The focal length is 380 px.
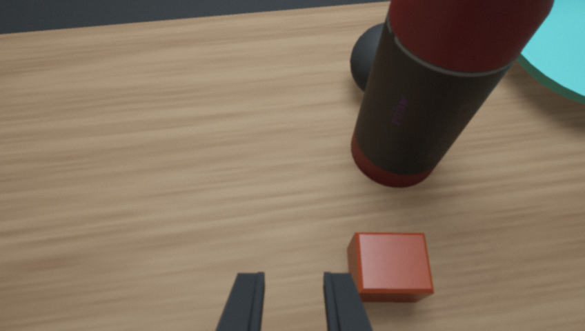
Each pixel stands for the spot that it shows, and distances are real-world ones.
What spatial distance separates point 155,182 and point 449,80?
14.4 centimetres

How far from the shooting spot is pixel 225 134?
0.208m

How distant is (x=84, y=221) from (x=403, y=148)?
15.3 cm

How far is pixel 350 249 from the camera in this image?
16.8cm

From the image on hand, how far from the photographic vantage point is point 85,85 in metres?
0.222

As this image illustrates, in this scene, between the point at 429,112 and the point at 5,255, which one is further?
the point at 5,255

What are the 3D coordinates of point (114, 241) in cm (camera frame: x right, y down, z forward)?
(-8.4, 3.6, 17.9)

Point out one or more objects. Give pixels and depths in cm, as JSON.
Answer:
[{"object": "bottle", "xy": [434, 80], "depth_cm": 12.4}, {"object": "block", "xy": [390, 267], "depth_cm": 14.8}]

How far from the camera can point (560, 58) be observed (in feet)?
0.760

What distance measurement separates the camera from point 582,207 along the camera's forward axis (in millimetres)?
190

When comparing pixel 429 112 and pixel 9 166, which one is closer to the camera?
pixel 429 112

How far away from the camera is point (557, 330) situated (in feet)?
0.535

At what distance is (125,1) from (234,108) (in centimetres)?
12.2

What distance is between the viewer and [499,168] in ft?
0.656

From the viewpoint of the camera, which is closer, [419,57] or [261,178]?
[419,57]

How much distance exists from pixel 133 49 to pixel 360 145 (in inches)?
6.08

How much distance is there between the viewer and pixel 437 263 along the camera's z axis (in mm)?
176

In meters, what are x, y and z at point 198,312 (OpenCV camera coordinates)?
(-0.041, 0.064, 0.164)
